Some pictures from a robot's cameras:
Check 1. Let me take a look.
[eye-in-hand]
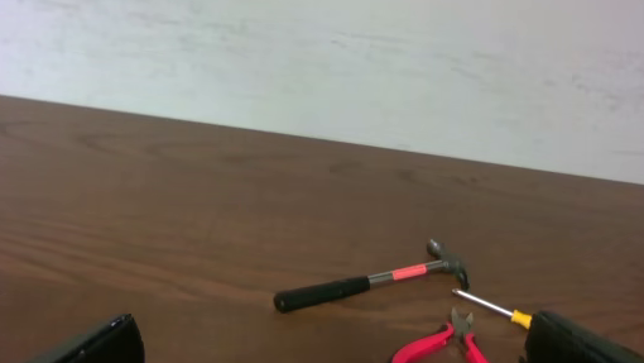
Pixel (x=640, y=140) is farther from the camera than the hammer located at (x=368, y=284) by 243 millimeters.
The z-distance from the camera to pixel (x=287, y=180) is 496 millimeters.
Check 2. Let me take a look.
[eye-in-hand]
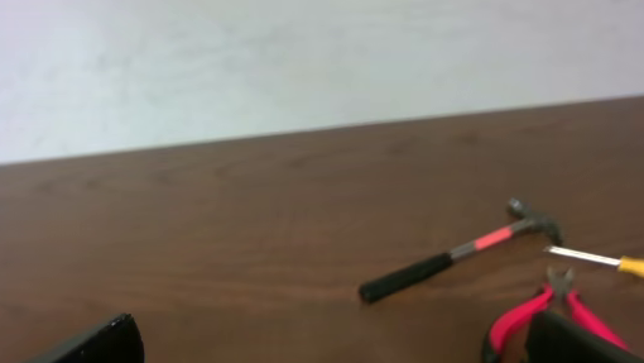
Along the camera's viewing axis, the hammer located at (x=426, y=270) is 328 millimeters out.
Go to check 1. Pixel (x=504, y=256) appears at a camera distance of 411 millimeters.
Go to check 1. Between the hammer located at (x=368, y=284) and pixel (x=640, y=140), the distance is 510 millimeters.
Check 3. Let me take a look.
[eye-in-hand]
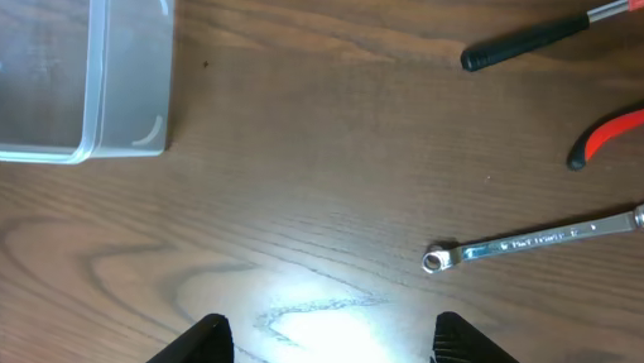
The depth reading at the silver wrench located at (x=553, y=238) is 278 millimeters.
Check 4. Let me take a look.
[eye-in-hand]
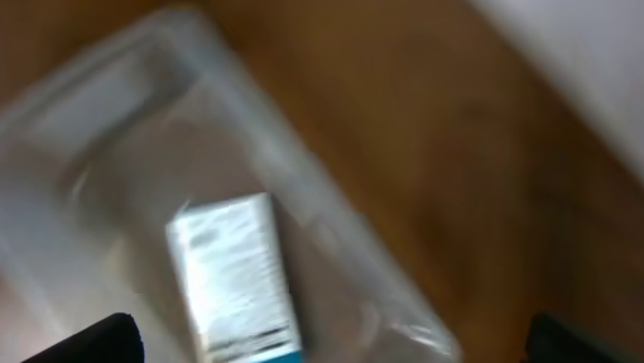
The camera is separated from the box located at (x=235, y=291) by 329 millimeters.
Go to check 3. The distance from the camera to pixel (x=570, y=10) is 280 millimeters.
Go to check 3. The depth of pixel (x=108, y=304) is 387 millimeters.
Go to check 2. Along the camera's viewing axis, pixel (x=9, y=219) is 545 millimeters out.
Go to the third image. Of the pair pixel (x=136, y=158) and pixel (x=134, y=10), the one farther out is pixel (x=136, y=158).
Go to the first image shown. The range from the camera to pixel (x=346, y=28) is 542 millimeters.
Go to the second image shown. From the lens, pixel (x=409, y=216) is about 402 millimeters away.
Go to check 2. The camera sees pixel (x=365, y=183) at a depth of 465 millimeters.
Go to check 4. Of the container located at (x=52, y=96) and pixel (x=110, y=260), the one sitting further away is pixel (x=110, y=260).
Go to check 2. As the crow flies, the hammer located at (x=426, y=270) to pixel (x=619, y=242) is 157 millimeters.
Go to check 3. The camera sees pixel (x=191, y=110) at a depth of 362 millimeters.
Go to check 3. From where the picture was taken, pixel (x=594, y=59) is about 275 millimeters away.
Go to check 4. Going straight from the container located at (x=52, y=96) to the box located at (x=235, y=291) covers 189 millimeters.
